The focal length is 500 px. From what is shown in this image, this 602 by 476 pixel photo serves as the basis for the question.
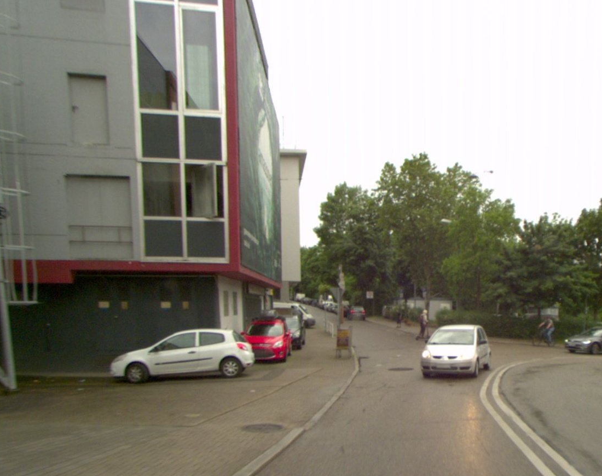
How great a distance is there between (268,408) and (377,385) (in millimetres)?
4346

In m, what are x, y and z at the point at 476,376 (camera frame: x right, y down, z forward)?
(5.34, 4.05, 13.99)

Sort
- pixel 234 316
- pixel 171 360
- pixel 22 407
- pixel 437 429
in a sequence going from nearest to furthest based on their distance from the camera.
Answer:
pixel 437 429, pixel 22 407, pixel 171 360, pixel 234 316

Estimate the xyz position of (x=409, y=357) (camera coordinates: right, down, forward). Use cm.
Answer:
(478, 514, 2106)

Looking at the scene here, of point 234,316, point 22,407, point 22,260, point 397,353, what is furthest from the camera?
point 397,353

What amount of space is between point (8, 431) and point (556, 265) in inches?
1218

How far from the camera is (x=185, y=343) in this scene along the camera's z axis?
50.7ft

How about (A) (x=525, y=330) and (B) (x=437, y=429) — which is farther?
(A) (x=525, y=330)

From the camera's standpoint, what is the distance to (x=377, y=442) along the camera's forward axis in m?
6.81

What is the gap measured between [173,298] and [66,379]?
4.03m

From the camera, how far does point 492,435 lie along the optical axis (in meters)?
6.65

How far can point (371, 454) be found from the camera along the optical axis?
617 cm

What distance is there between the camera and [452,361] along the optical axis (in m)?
13.9

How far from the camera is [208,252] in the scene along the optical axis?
17150 mm

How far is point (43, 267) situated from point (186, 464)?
12930 mm

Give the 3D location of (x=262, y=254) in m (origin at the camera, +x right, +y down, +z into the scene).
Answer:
(-1.38, 0.77, 22.57)

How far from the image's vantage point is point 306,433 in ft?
26.2

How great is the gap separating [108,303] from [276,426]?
11.1 metres

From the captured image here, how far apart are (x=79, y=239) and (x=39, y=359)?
166 inches

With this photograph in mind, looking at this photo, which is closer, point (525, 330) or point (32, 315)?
point (32, 315)

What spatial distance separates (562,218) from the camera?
3132 centimetres

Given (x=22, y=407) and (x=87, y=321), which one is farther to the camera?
(x=87, y=321)

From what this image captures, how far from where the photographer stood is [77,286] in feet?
59.8
